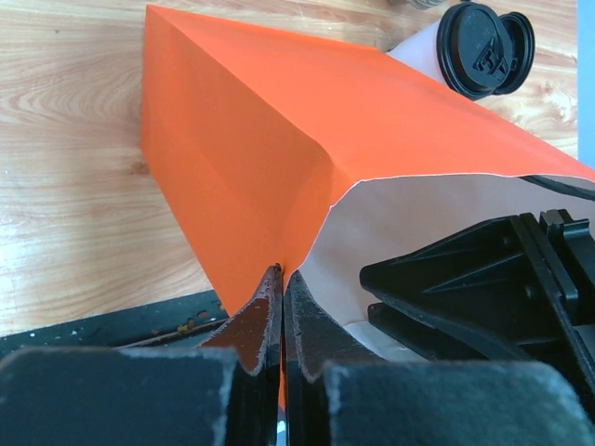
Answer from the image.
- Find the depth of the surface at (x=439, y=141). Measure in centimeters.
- 17.3 centimeters
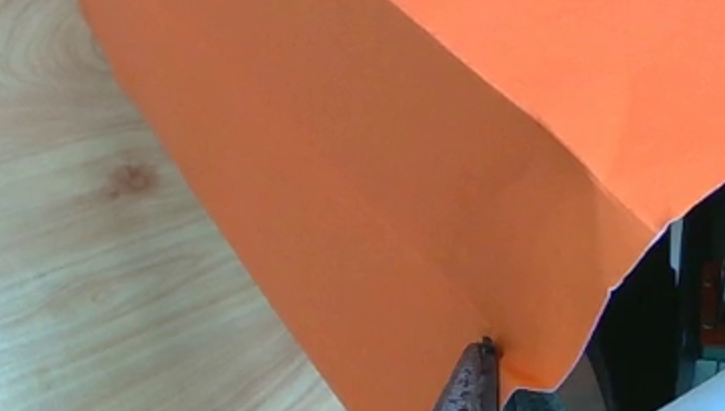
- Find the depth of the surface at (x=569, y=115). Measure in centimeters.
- 11.0 centimeters
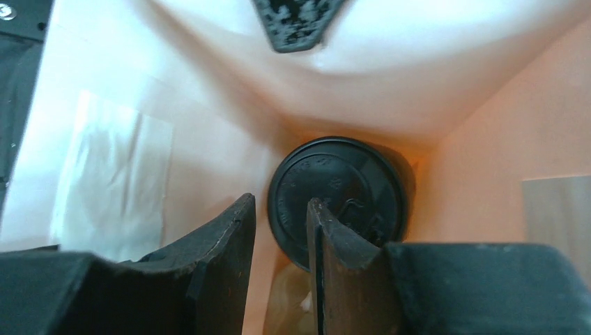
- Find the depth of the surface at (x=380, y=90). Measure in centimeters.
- 14.6 centimeters
